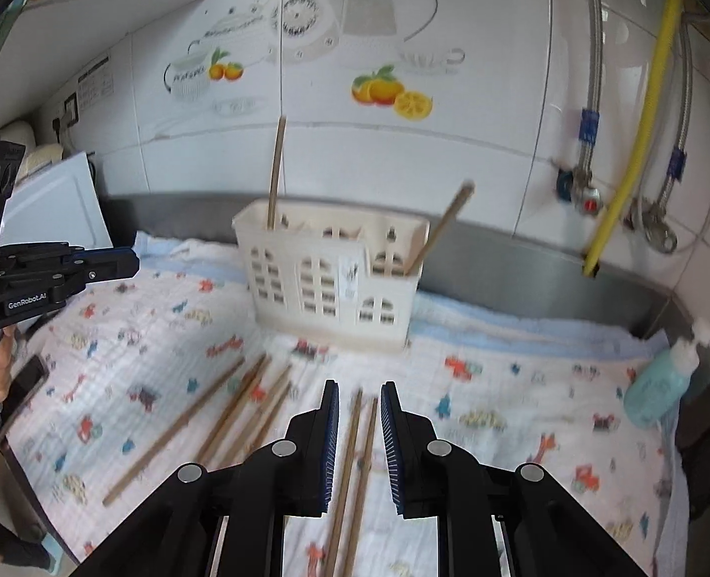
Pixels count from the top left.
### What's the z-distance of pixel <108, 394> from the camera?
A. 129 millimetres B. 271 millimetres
B

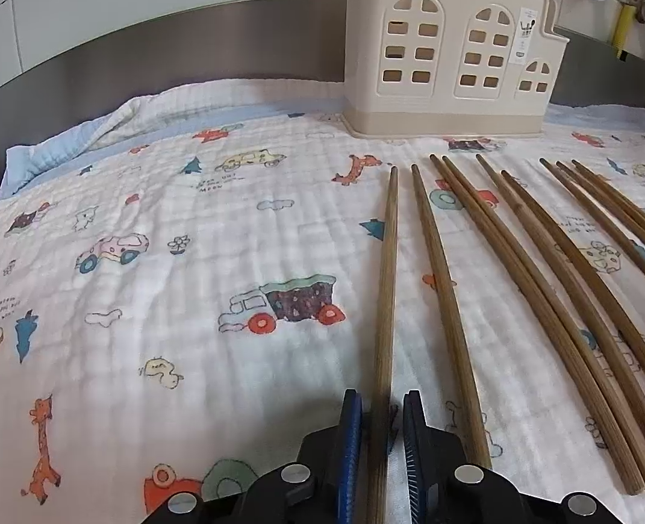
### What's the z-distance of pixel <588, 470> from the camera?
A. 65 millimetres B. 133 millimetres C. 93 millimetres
C

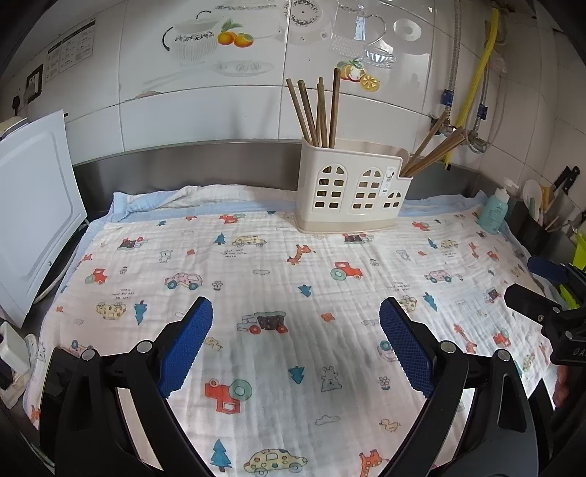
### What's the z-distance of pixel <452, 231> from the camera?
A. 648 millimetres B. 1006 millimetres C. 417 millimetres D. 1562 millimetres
C

